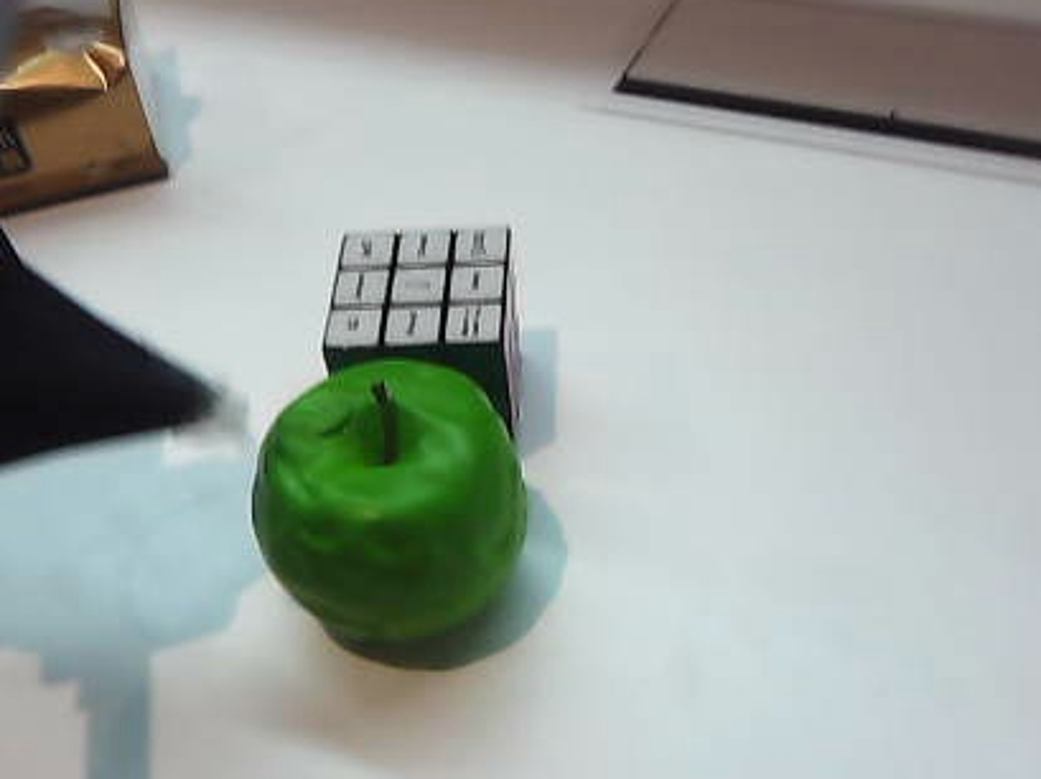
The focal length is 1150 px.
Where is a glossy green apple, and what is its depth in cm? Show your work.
Pixel: (385, 484)
Edges: (329, 381), (452, 627)
Apparent span = sqrt((452 - 329)^2 + (627 - 381)^2) = 275 px
True span: about 7.8 cm
Distance = focal length * true span / apparent span = 1150 * 7.8 / 275 = 32.6 cm
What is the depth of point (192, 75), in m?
0.58
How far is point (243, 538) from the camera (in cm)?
39.2
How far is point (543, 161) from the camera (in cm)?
50.0
